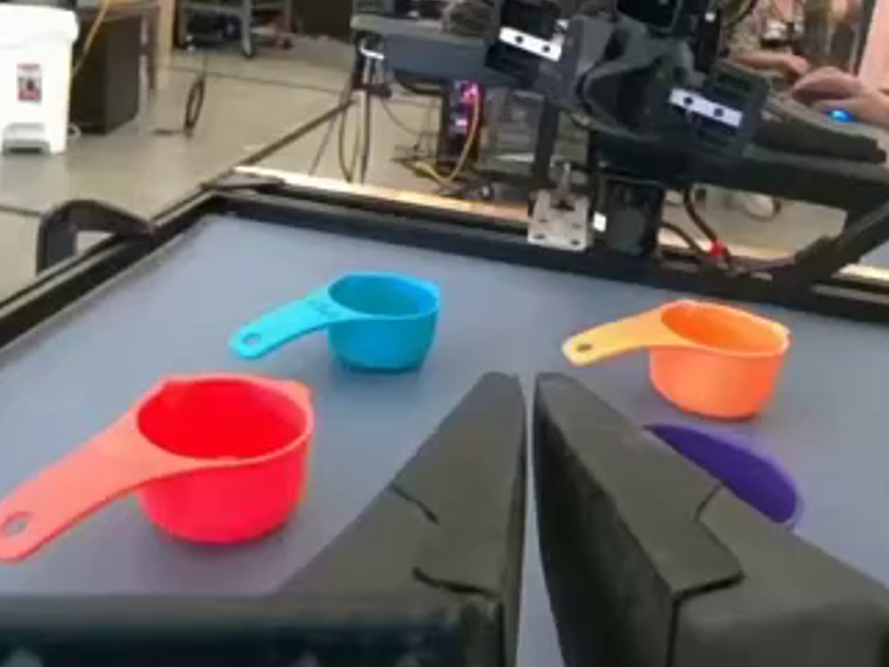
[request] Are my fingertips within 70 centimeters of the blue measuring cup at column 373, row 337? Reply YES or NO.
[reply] YES
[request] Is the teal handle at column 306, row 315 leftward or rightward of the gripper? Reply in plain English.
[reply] The answer is left.
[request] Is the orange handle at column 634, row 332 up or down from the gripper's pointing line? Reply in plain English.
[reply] Go down.
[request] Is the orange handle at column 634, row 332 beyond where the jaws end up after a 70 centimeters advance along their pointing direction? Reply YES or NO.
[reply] NO
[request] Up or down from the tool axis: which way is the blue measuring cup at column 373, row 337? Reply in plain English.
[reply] Move down.
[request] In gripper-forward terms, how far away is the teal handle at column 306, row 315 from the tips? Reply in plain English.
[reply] About 37.9 centimeters along the axis.
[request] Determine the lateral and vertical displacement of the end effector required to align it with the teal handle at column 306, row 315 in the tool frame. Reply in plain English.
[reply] Go 9.2 centimeters left and 15.5 centimeters down.
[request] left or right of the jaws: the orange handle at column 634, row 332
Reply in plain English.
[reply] Right, that's it.
